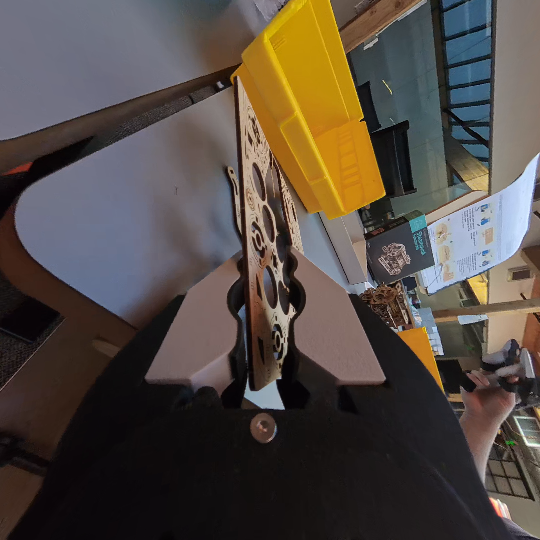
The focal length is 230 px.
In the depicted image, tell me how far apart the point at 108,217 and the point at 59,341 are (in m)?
0.754

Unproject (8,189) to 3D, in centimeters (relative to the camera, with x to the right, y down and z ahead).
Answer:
(-10.5, -3.2, 9.1)

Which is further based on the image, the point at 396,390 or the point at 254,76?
the point at 254,76

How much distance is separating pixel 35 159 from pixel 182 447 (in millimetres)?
133

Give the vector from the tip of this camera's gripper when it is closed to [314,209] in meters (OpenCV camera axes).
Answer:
(0.064, -0.073, 0.176)

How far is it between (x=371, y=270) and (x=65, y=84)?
74.1 centimetres

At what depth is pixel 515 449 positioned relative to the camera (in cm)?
473.5

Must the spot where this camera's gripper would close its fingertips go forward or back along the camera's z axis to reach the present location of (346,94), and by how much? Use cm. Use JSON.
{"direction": "forward", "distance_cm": 28.0}

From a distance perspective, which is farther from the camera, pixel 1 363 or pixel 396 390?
pixel 1 363

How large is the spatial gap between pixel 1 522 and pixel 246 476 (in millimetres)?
798

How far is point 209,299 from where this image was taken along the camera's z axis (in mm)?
92

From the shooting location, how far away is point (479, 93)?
3.269 meters

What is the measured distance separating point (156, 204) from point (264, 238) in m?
0.062

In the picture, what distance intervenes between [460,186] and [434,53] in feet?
6.895

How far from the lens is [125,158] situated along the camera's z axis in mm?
113

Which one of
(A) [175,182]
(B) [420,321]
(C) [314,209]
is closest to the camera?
(A) [175,182]

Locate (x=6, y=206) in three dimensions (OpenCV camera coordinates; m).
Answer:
(-0.103, -0.025, 0.088)

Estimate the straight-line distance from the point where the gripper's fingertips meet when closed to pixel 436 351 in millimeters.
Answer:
4325

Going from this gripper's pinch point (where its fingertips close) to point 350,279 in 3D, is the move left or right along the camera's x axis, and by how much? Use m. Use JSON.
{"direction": "right", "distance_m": 0.159}

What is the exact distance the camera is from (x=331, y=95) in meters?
0.433

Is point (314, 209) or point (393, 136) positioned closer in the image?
point (314, 209)

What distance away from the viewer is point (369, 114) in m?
2.330

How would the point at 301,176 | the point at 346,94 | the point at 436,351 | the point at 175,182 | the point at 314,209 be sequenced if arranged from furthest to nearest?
the point at 436,351 > the point at 346,94 > the point at 314,209 > the point at 301,176 > the point at 175,182

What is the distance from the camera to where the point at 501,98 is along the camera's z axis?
3078 millimetres

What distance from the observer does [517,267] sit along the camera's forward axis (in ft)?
16.021

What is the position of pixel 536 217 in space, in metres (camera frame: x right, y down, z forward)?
(4.804, -0.946, 4.085)

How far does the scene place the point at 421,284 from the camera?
804 millimetres
